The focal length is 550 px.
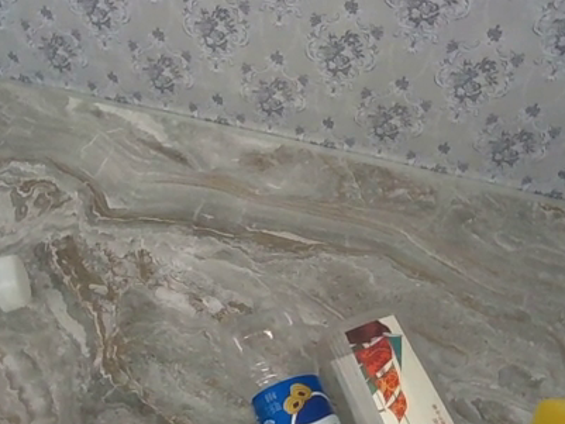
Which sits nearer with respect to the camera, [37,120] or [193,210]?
[193,210]

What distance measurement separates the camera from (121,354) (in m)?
0.41

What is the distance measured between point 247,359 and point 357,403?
0.333 feet

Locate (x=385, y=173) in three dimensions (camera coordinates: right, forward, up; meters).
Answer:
(0.100, 0.543, 0.037)

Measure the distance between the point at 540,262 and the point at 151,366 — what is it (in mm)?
343

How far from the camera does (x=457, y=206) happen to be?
525 millimetres

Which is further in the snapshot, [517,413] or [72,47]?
[72,47]

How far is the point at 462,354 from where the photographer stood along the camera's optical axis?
43.2 centimetres

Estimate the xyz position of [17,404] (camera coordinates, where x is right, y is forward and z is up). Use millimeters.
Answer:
(-188, 377, -137)

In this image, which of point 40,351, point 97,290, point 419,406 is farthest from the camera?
point 97,290

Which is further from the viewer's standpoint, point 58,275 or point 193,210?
point 193,210

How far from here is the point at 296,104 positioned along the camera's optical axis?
1.800 feet

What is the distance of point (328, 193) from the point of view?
0.52 meters

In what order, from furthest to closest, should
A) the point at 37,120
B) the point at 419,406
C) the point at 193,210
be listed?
the point at 37,120 → the point at 193,210 → the point at 419,406

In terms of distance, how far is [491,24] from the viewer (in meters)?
0.44

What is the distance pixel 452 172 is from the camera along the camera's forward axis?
56.8 centimetres

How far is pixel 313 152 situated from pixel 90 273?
0.797 feet

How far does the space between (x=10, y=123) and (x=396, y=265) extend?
0.40 metres

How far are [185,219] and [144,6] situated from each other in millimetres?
198

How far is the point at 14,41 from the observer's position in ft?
1.85

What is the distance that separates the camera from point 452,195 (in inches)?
20.98

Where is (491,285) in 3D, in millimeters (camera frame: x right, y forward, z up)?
(176, 473, -62)

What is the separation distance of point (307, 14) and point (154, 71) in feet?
0.57
